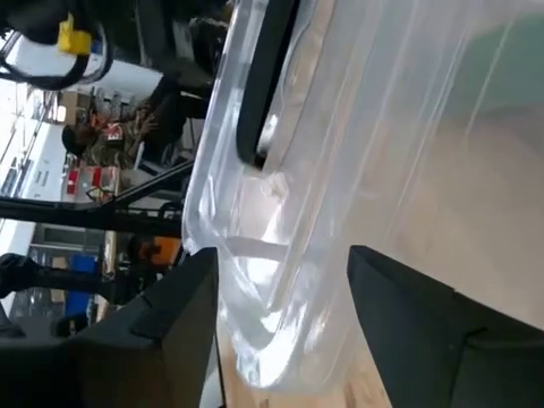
**Looking at this photo, what's the depth of the surface at <388, 367>?**
Its depth is about 8.5 cm.

**Any idea how far the surface at <124, 383> is from the surface at <515, 33>?**
My estimate is 30.2 cm.

**What's the depth to the surface at <474, 316>?**
Estimated at 6.6 cm.

**How far back from the lens is the surface at <124, 383>?**
It's about 4.3 cm away.

